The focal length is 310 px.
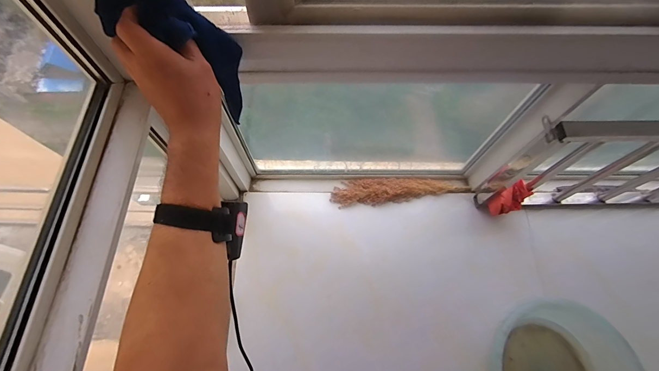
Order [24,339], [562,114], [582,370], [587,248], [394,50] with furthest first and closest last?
[587,248] > [582,370] > [562,114] > [394,50] > [24,339]

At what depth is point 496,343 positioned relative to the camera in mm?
698

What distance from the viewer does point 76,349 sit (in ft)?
1.062

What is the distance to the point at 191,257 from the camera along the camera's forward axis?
0.929ft

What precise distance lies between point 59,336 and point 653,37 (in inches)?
30.85

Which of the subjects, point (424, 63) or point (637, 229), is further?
point (637, 229)

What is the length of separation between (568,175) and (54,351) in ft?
4.005

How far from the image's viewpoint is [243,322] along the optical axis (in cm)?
73.8

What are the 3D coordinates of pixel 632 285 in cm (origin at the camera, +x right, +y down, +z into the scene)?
(94.4, 31.1, 99.0)

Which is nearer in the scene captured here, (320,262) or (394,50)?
(394,50)

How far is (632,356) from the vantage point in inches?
27.49

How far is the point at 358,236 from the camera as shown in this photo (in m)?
0.842

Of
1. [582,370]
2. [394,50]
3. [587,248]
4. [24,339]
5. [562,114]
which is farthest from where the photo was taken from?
[587,248]

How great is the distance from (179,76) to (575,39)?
50.1cm

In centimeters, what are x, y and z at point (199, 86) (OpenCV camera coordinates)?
(-13.8, -10.5, 33.0)

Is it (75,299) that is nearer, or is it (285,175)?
(75,299)

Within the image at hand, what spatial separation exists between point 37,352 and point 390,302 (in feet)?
2.176

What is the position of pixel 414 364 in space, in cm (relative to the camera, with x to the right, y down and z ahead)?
(19.7, 41.4, 73.1)

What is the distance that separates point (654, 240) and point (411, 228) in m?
0.790

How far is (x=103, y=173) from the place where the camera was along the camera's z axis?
395mm

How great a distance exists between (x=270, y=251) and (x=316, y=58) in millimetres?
530

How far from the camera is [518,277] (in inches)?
32.60

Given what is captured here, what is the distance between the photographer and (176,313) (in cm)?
26.3
